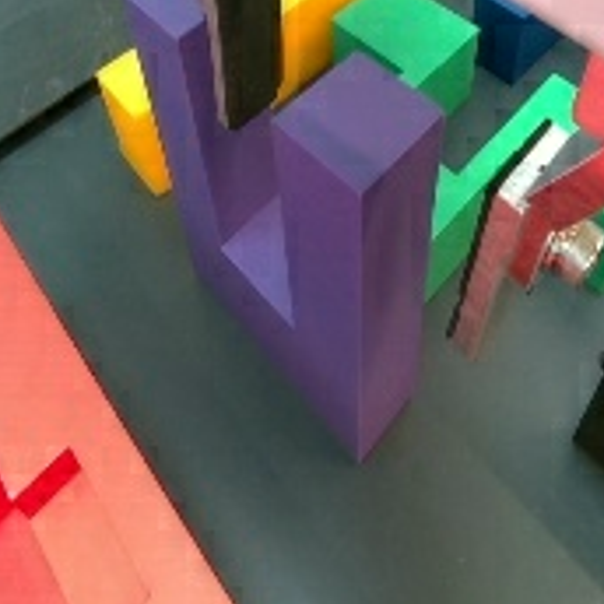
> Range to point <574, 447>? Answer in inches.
Roughly 7.6 in.
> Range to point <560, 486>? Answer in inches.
Roughly 7.4 in.
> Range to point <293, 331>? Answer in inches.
Roughly 7.3 in.
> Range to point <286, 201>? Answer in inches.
Roughly 5.8 in.
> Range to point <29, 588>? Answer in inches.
Roughly 7.0 in.
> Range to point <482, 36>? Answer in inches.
Roughly 11.5 in.
